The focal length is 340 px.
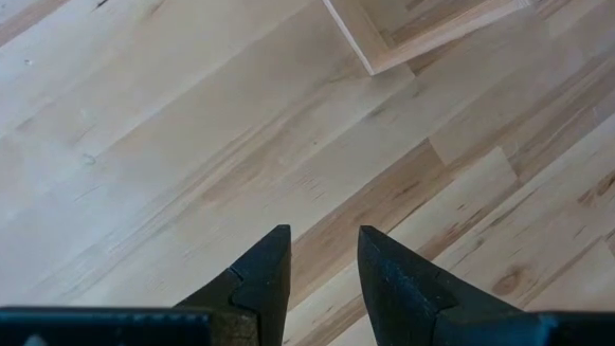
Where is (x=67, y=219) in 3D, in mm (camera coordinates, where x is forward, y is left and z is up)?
(229, 166, -32)

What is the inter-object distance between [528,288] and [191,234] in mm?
297

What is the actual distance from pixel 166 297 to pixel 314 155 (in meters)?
0.153

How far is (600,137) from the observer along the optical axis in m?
0.311

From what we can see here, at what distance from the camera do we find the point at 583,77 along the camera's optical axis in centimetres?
30.3

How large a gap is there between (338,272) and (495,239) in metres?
0.143

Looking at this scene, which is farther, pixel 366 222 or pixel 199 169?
pixel 366 222

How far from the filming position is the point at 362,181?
0.270m

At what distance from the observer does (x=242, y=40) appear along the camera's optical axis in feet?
0.800

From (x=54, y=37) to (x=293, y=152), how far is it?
0.176 metres

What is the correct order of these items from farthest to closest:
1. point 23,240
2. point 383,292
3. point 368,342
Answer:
point 368,342, point 23,240, point 383,292

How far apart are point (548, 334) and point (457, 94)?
27.3cm

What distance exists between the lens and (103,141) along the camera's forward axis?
23.0 cm

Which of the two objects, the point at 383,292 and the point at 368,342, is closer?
the point at 383,292

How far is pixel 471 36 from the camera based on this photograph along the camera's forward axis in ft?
0.915

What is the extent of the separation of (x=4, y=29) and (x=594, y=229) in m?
0.490

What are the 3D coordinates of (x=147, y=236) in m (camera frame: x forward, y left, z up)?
(0.241, 0.115, -0.046)

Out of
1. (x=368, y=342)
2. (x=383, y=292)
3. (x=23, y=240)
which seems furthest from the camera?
(x=368, y=342)

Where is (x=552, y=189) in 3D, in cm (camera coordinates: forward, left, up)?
(30.6, -21.6, -1.5)

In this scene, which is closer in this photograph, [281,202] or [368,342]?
[281,202]

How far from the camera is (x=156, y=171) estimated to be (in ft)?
0.784

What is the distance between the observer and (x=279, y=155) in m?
0.256

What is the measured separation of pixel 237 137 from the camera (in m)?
0.248
